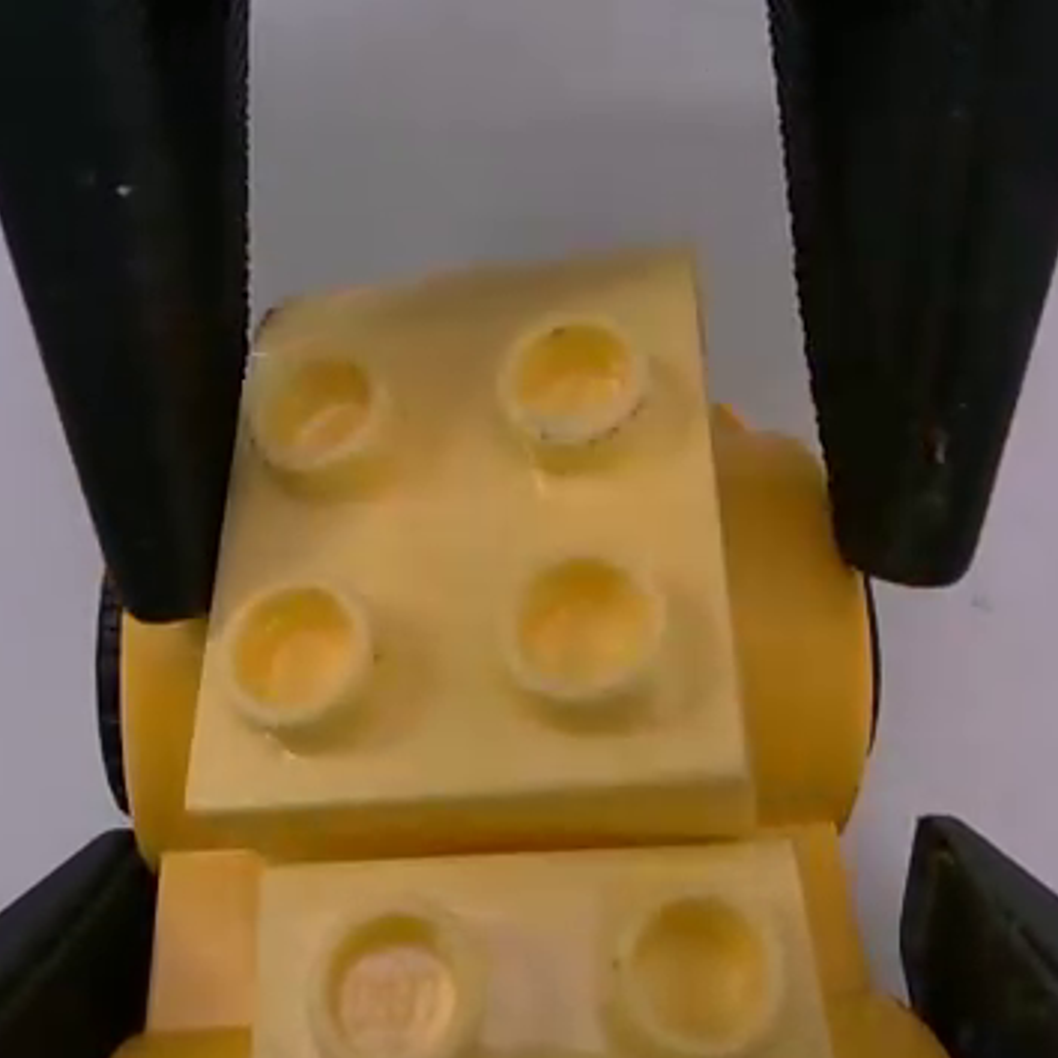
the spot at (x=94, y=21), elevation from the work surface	7.0 cm
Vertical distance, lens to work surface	11.0 cm
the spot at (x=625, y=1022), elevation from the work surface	4.3 cm
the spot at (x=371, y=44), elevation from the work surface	0.0 cm
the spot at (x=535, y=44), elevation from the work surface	0.0 cm
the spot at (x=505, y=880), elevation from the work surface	4.1 cm
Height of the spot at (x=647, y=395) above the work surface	4.8 cm
